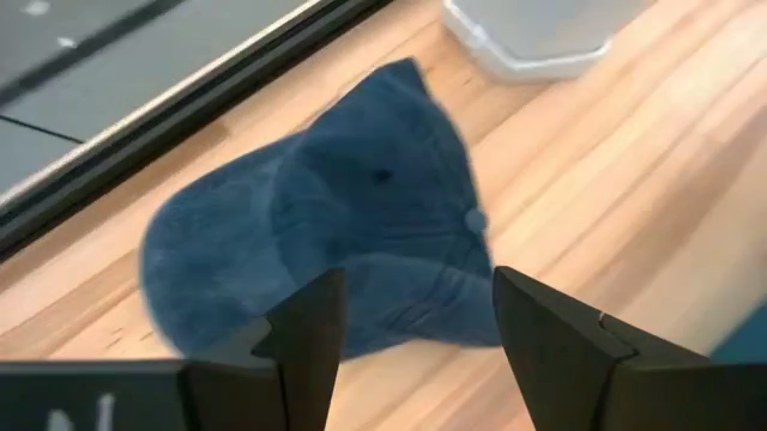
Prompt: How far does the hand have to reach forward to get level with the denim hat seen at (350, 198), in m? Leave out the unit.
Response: 0.104

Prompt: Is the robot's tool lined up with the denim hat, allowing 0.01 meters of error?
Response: no

